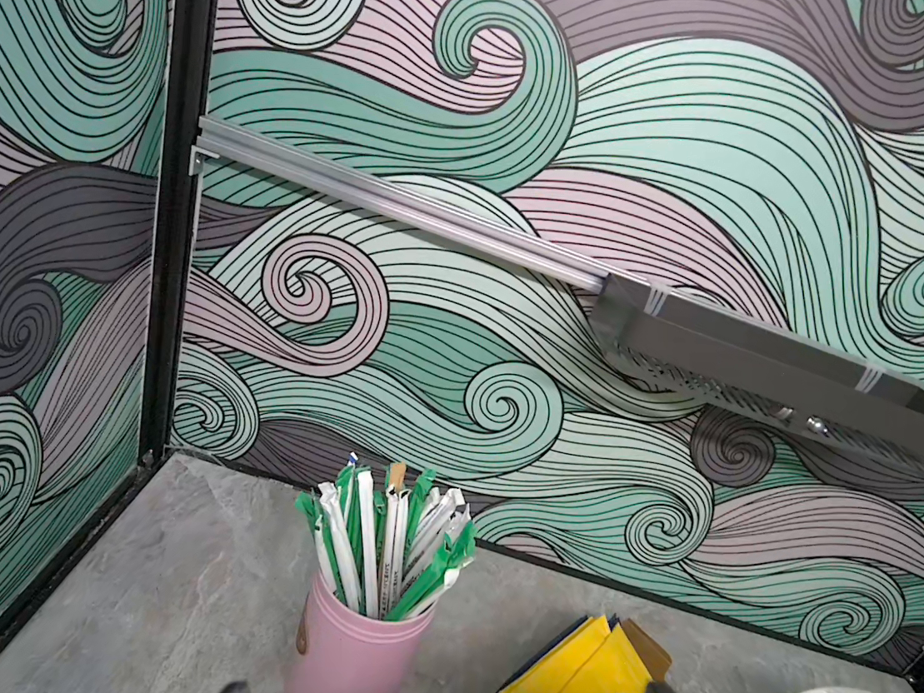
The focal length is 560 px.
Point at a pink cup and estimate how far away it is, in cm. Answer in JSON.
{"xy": [355, 653], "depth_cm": 44.4}
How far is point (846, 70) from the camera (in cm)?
56.8
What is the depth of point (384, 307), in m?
0.701
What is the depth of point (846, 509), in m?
0.787
